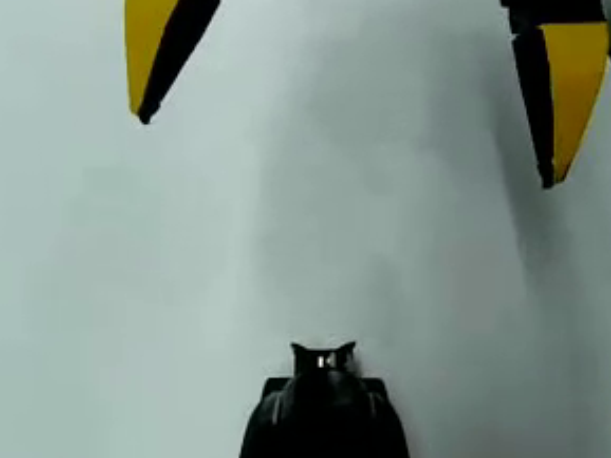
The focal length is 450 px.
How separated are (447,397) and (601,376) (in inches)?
3.07

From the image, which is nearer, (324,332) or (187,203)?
(324,332)

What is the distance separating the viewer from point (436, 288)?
0.626 ft

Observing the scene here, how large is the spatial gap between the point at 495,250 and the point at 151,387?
16.9 cm

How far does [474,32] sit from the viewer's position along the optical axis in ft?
0.89

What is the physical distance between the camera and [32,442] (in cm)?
16.6

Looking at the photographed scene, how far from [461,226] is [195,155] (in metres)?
0.14

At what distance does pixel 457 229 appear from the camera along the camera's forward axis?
0.668ft

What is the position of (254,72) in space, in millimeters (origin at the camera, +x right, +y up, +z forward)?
(-31, 94, 258)

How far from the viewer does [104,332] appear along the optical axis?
0.19 m

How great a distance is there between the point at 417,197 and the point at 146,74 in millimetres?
138

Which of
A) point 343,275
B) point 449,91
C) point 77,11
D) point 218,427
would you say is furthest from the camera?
point 77,11

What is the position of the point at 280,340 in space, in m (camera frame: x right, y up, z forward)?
(-0.011, -0.047, 0.184)

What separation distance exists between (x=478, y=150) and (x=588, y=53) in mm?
125

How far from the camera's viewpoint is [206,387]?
17.7 cm

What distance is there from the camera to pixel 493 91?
0.802ft

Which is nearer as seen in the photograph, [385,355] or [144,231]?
[385,355]

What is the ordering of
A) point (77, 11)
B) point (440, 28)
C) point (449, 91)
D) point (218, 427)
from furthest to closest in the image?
point (77, 11) > point (440, 28) > point (449, 91) > point (218, 427)

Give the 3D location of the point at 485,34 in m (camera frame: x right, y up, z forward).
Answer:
(0.120, 0.136, 0.270)

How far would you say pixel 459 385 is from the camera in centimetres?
17.1

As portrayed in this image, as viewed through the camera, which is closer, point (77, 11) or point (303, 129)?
point (303, 129)

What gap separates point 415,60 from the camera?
0.26m

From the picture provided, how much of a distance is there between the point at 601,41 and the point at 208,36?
0.24 meters
